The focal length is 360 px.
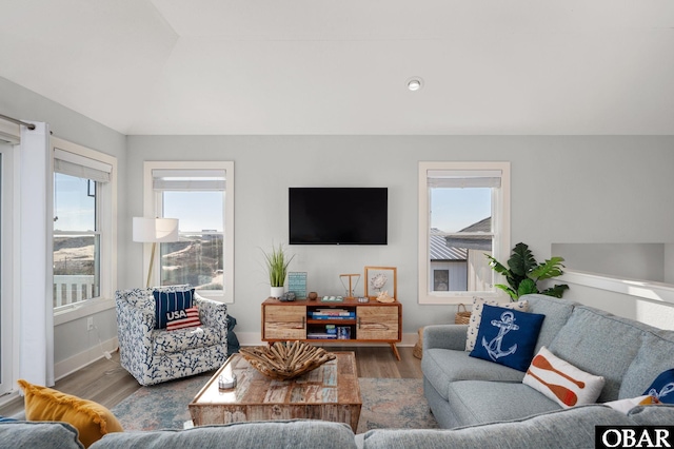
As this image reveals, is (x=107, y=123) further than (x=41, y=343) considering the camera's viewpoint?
Yes

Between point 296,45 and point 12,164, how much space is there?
2428 mm

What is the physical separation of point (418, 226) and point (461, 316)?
1.08 m

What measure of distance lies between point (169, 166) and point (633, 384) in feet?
14.3

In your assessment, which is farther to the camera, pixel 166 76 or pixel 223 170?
pixel 223 170

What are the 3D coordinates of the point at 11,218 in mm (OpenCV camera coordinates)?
(-2531, -45, 2789)

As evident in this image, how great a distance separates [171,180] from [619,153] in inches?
204

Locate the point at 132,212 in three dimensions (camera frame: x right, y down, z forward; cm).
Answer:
(-238, -14, 418)

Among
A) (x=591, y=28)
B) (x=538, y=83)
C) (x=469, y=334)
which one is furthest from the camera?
(x=538, y=83)

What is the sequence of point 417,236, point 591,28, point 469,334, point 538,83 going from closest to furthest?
point 469,334, point 591,28, point 538,83, point 417,236

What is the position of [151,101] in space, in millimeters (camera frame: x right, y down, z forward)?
(-1917, -1265, 3703)

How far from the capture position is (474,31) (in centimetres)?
295

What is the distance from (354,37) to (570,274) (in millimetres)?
3175

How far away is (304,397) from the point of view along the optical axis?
6.09 feet

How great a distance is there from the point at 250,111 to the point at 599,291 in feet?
12.6

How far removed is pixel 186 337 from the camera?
306 centimetres

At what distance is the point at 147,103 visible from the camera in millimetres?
3727

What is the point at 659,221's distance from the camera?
4.08 m

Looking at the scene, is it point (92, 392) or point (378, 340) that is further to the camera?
point (378, 340)

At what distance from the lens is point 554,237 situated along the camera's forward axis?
13.5 feet

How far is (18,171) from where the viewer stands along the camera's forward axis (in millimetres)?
2771

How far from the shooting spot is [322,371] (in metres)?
2.25

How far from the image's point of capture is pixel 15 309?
109 inches
